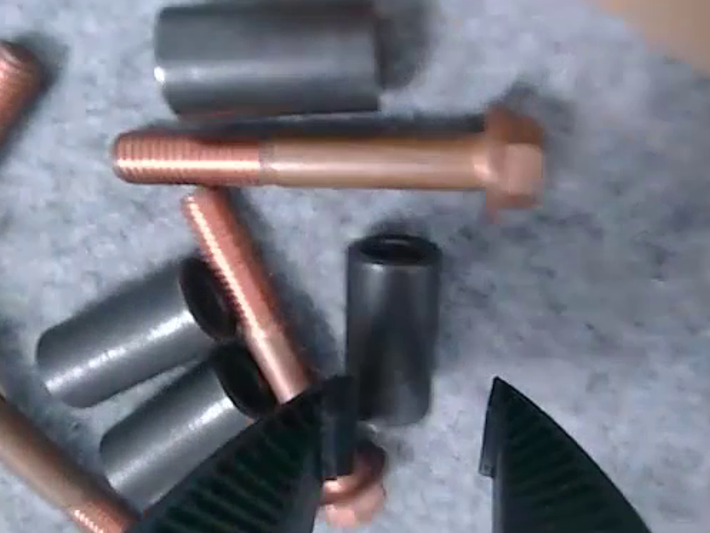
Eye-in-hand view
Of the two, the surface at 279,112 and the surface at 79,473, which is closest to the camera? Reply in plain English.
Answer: The surface at 279,112 and the surface at 79,473 differ in depth, and the closer of them is the surface at 279,112.
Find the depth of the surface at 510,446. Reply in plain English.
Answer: From the lens, the surface at 510,446 is about 102 millimeters away.
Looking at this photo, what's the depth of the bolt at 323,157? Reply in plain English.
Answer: The bolt at 323,157 has a depth from the camera of 112 millimeters.
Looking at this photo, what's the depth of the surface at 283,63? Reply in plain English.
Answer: The surface at 283,63 sits 102 millimeters from the camera.
